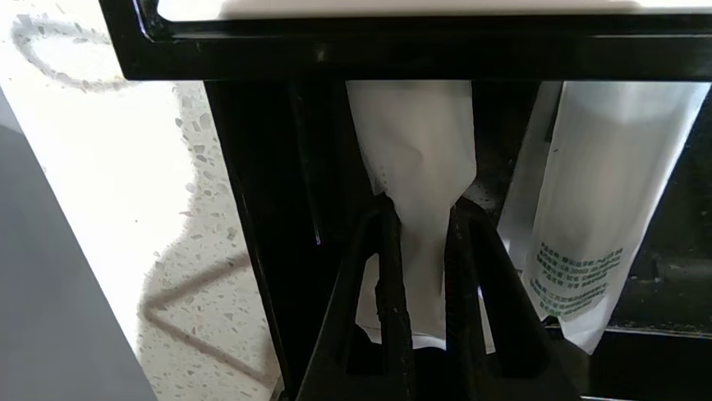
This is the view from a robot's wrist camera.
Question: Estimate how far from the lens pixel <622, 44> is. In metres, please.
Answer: ~0.082 m

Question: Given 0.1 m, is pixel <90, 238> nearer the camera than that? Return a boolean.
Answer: false

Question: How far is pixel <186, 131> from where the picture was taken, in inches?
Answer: ~7.5 in

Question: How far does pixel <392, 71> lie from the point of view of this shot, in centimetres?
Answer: ~9.2 cm

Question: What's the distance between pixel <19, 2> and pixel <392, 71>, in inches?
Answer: ~5.8 in

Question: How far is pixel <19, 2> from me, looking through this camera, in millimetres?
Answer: ~178 mm

